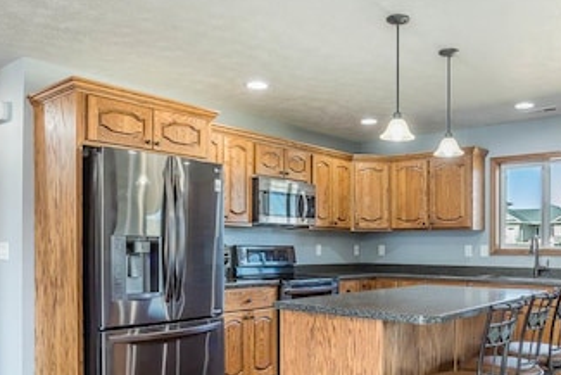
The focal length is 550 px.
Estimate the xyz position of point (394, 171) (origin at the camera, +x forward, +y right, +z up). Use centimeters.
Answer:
(613, 130, 17)

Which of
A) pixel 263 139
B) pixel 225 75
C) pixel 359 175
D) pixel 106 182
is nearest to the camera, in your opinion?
pixel 106 182

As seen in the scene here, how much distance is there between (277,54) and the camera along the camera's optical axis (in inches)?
150

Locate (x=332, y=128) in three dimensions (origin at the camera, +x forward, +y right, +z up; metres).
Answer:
(6.19, 0.60, 0.64)

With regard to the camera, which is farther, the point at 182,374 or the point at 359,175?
the point at 359,175

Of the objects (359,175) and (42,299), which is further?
(359,175)

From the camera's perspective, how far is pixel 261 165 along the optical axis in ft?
17.1

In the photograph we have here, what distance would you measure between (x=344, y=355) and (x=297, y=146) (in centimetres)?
322

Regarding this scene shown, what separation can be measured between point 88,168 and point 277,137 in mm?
2214

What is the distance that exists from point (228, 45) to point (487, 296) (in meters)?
2.25

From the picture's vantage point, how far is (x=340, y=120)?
5721 mm

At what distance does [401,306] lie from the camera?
2507 mm

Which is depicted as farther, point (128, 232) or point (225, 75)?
point (225, 75)

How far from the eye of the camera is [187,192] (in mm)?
3889

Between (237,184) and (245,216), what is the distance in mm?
309

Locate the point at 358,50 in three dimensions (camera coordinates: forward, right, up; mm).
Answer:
(3682, 525, 888)

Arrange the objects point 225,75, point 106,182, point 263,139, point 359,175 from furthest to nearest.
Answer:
point 359,175, point 263,139, point 225,75, point 106,182

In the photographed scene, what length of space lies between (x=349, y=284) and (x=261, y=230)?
3.49 feet

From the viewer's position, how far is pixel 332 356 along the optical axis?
8.62 ft

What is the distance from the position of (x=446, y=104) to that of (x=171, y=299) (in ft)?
9.85

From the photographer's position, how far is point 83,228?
11.6ft

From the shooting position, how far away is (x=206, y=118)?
4238 mm

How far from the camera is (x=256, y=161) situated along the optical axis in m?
5.16
